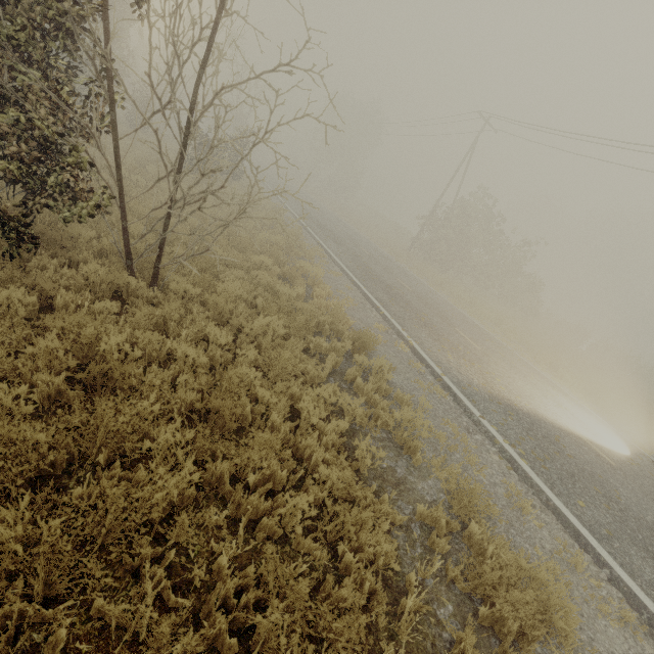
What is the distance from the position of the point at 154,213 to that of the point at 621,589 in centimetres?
1300

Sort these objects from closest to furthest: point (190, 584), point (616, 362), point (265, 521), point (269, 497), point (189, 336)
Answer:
point (190, 584) → point (265, 521) → point (269, 497) → point (189, 336) → point (616, 362)

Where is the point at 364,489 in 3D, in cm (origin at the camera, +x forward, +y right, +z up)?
(449, 51, -224)

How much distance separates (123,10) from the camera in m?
18.9

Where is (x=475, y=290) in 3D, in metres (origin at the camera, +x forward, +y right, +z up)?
(26.44, 12.02, 2.93)

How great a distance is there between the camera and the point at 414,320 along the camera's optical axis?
1199cm

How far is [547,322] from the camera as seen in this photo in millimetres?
27875

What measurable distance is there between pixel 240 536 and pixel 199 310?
4323 mm

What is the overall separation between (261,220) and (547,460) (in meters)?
14.4

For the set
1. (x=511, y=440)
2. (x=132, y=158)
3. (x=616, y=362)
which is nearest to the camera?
(x=511, y=440)

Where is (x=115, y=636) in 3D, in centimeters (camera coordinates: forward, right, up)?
(253, -163, -239)

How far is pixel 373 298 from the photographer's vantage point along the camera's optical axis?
12.4m

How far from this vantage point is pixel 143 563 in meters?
2.86

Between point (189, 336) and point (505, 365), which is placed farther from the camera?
point (505, 365)

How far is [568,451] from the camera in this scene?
25.5 ft

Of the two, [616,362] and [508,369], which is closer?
[508,369]

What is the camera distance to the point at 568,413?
33.2 feet

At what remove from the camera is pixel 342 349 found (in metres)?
7.31

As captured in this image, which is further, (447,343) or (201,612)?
(447,343)

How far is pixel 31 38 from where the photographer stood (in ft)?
13.5
